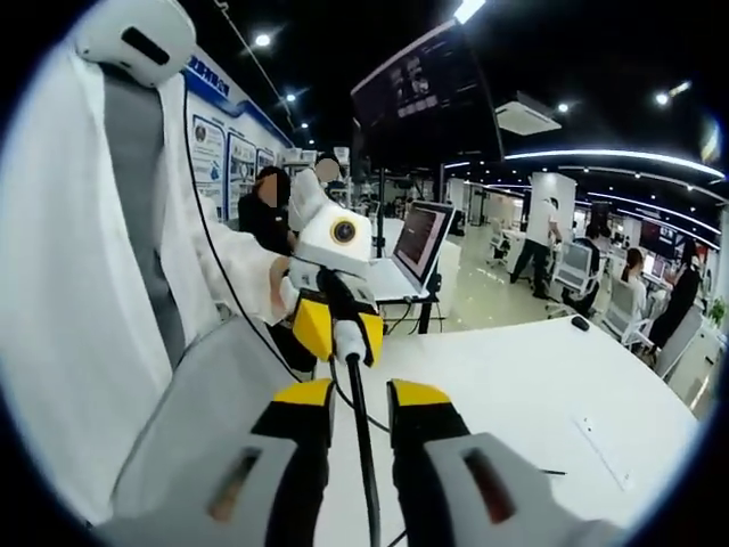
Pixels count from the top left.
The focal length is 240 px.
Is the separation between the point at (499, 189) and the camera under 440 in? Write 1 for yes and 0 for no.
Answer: 1
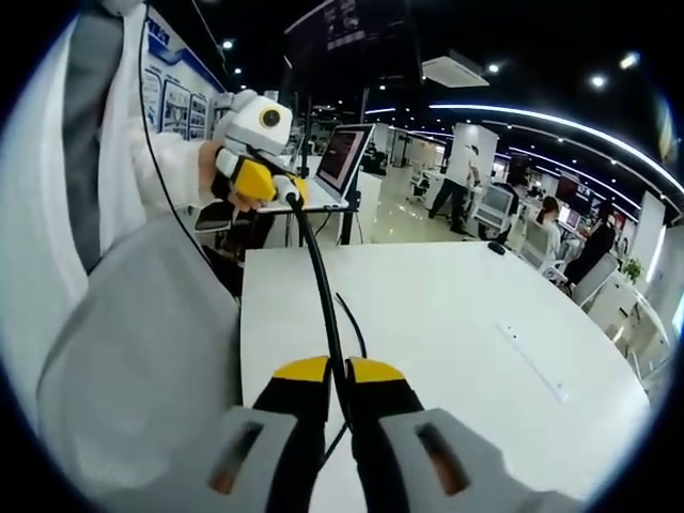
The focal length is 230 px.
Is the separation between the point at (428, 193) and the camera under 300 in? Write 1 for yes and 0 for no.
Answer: 1
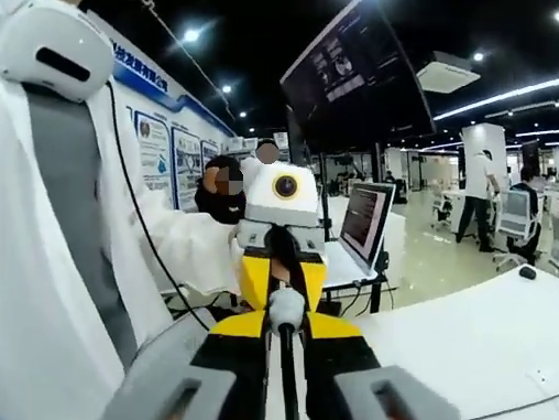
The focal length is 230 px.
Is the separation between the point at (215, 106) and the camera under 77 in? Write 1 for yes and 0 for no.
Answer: 0
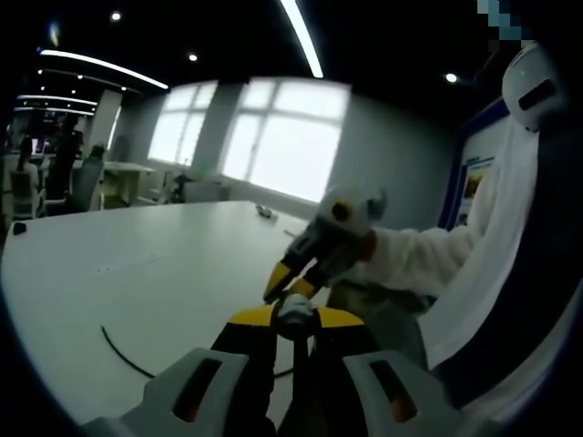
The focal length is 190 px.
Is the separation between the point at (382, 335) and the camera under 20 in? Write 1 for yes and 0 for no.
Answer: 1
